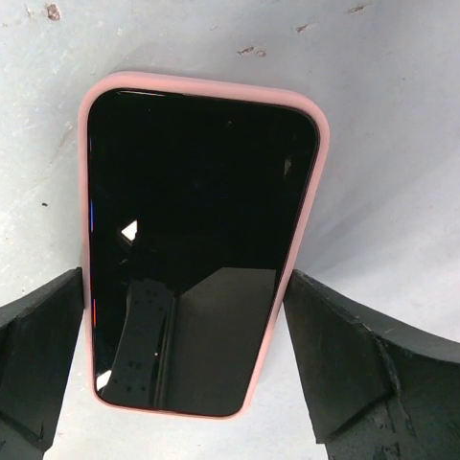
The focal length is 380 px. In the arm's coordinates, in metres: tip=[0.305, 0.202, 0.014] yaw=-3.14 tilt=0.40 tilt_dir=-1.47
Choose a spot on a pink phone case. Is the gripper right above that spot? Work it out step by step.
Pink phone case: at (150, 81)
Where the gripper would land: (183, 274)
Offset right in the picture ~ -0.008 m
Offset up in the picture ~ 0.073 m
Picture right, in the arm's axes = (cos(yaw), sin(yaw)) = (cos(-3.14), sin(-3.14)) = (-1.000, -0.002)
Picture up, in the arm's axes = (-sin(yaw), cos(yaw)) = (0.002, -1.000)
Move = offset right * picture right + offset up * picture up = -0.008 * (-1.000, -0.002) + 0.073 * (0.002, -1.000) = (0.008, -0.073) m
New position = tip + move = (0.305, 0.202) + (0.008, -0.073) = (0.313, 0.129) m
Length of the move = sqrt(0.008**2 + (-0.073)**2) = 0.073 m
Lined up (within 0.02 m)? 0.073 >= 0.02, so no
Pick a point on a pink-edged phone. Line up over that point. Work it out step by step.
Pink-edged phone: at (199, 170)
Where the gripper would land: (183, 274)
Offset right in the picture ~ 0.006 m
Offset up in the picture ~ 0.047 m
Picture right, in the arm's axes = (cos(yaw), sin(yaw)) = (cos(-3.14), sin(-3.14)) = (-1.000, -0.002)
Picture up, in the arm's axes = (-sin(yaw), cos(yaw)) = (0.002, -1.000)
Move = offset right * picture right + offset up * picture up = 0.006 * (-1.000, -0.002) + 0.047 * (0.002, -1.000) = (-0.006, -0.047) m
New position = tip + move = (0.305, 0.202) + (-0.006, -0.047) = (0.299, 0.155) m
Length of the move = sqrt((-0.006)**2 + (-0.047)**2) = 0.047 m
Lined up before the move (within 0.02 m)? 0.047 >= 0.02, so no
